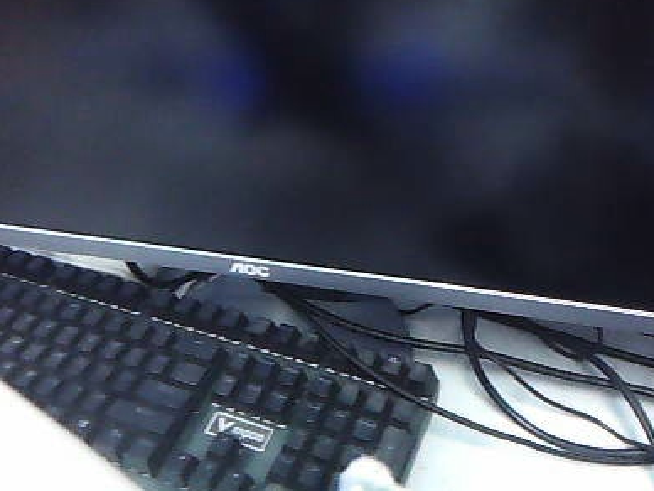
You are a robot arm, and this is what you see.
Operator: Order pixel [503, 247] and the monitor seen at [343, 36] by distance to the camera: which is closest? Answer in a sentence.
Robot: Weighing pixel [503, 247] against the monitor seen at [343, 36] for camera distance, the nearer is the monitor seen at [343, 36].
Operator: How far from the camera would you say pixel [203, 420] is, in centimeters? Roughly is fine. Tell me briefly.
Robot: Pixel [203, 420] lies at roughly 52 centimeters from the camera.
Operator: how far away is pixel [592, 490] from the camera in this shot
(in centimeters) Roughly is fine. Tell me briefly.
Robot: The camera is separated from pixel [592, 490] by 51 centimeters.
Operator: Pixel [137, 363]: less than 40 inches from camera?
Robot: yes
